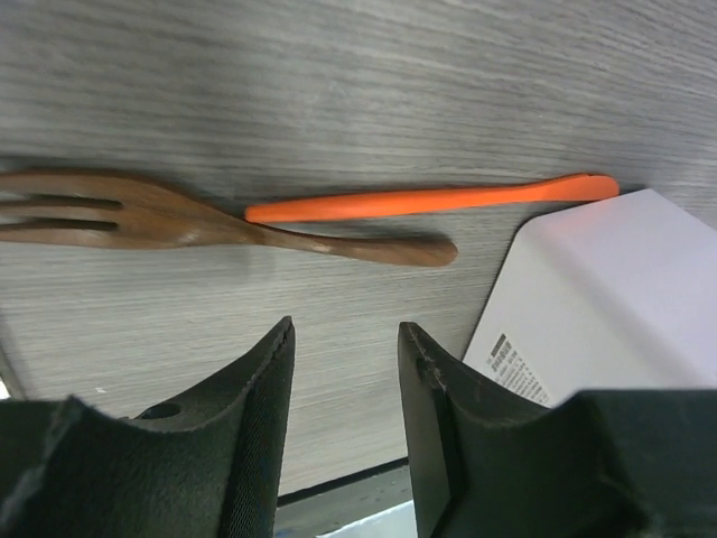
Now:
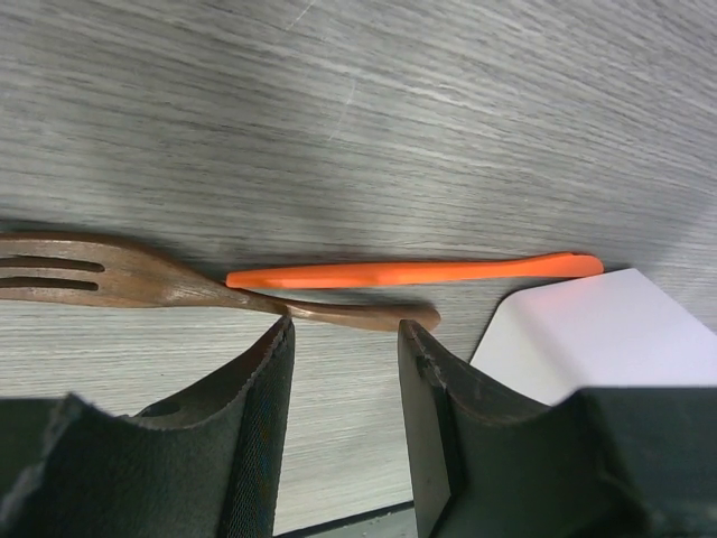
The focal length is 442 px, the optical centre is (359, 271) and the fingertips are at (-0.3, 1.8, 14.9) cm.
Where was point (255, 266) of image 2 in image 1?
[274, 198]
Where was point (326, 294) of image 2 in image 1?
[345, 227]
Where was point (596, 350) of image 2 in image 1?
[621, 279]
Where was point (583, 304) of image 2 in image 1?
[601, 226]
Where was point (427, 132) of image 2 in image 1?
[438, 42]
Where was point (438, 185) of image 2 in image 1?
[451, 102]
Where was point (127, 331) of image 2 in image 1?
[151, 276]
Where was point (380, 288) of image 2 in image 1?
[398, 219]
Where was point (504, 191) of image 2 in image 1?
[518, 106]
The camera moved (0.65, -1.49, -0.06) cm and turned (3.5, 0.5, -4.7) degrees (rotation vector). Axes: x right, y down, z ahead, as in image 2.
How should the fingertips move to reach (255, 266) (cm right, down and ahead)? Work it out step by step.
Same point in image 1: (274, 198)
Lens distortion: small
Corrected for the turn = (274, 198) rotated by (-3.5, -0.5, 4.7) degrees = (276, 219)
Parallax in y = 219 - 266 = -47 px
Pixels from centre = 219 - 271 = -52 px
Depth = (focal length × move down - pixels from centre × move ahead) / parallax = (442 × (-1.49) - (-52) × (-0.06)) / (-47) = (-658.58 - 3.12) / (-47) = -661.7 / (-47) = 14.1 cm
Right of the camera = (x - centre x) × depth / focal length = (255 - 359) × 14.1 / 442 = -3.3 cm
Down from the camera = (y - centre y) × depth / focal length = (266 - 271) × 14.1 / 442 = -0.2 cm
From the fingertips = (right, down, depth) - fingertips = (-3.3, -0.2, 14.1) - (-0.3, 1.8, 14.9) = (-3.0, -2.0, -0.8) cm
Between the fingers? no
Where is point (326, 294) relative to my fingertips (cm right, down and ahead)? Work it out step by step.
Same point in image 1: (345, 227)
Lens distortion: small
Corrected for the turn = (345, 227) rotated by (-3.5, -0.5, 4.7) degrees = (344, 253)
Parallax in y = 253 - 294 = -41 px
Pixels from centre = 253 - 271 = -18 px
Depth = (focal length × move down - pixels from centre × move ahead) / parallax = (442 × (-1.49) - (-18) × (-0.06)) / (-41) = (-658.58 - 1.08) / (-41) = -659.66 / (-41) = 16.1 cm
Right of the camera = (x - centre x) × depth / focal length = (326 - 359) × 16.1 / 442 = -1.2 cm
Down from the camera = (y - centre y) × depth / focal length = (294 - 271) × 16.1 / 442 = 0.8 cm
From the fingertips = (right, down, depth) - fingertips = (-1.2, 0.8, 16.1) - (-0.3, 1.8, 14.9) = (-0.9, -1.0, 1.2) cm
Between the fingers? no
